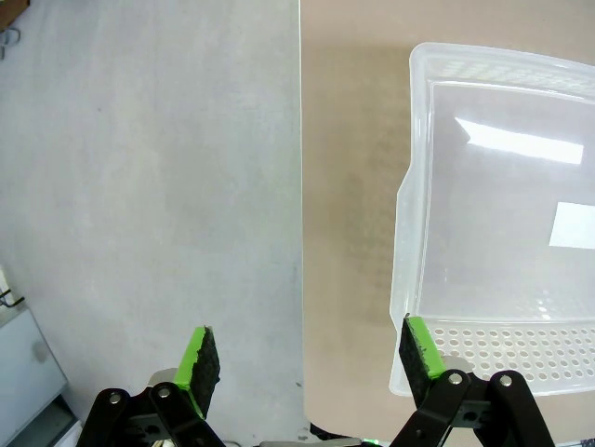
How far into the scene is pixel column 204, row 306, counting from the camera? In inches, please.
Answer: Approx. 62.3 in.
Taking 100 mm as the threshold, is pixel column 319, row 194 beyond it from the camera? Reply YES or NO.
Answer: YES.
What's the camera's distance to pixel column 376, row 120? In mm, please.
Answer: Approx. 214 mm.
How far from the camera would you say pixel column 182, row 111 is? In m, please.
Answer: Approx. 1.229 m.
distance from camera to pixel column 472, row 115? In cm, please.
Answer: Approx. 19.2 cm.
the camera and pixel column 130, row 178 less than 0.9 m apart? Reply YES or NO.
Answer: NO.
